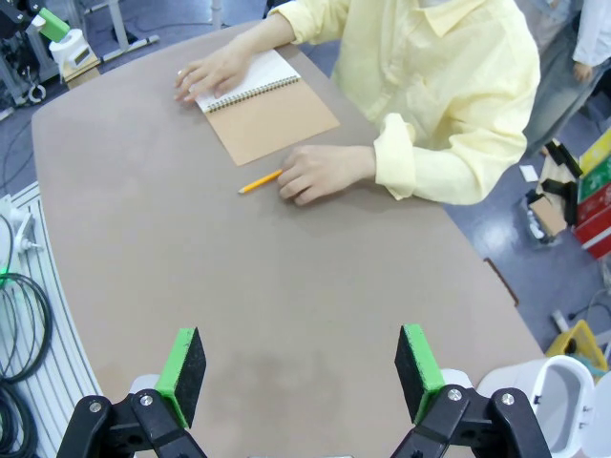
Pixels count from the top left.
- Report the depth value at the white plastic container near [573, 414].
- Around 32.1 cm
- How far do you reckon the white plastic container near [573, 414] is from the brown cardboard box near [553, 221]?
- Around 164.7 cm
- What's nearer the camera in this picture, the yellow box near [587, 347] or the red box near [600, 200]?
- The yellow box
